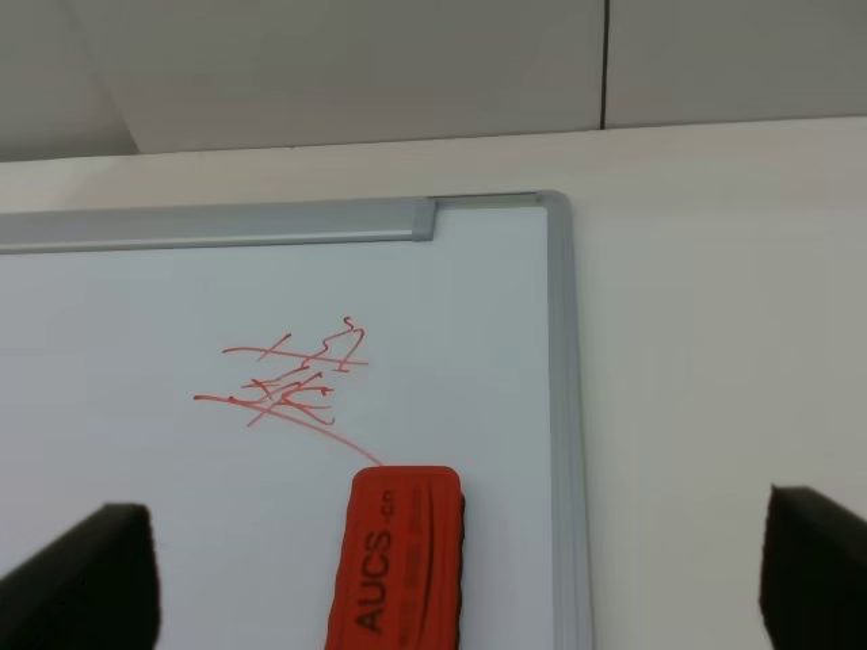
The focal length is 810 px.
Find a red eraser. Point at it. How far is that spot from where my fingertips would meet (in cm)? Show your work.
Where the fingertips would meet: at (462, 540), depth ~ 12.0 cm
Red eraser: at (396, 555), depth ~ 38.3 cm
Forward = object depth - fingertip depth = 38.3 - 12.0 = 26.3 cm
Right of the fingertips ~ -2.1 cm
Down from the fingertips ~ 7.5 cm
Straight-line distance = sqrt(forward**2 + right**2 + down**2) = sqrt(26.3**2 + (-2.1)**2 + 7.5**2) = 27.4 cm
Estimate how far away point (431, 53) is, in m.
0.643
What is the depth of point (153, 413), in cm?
50.0
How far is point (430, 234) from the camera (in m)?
0.584
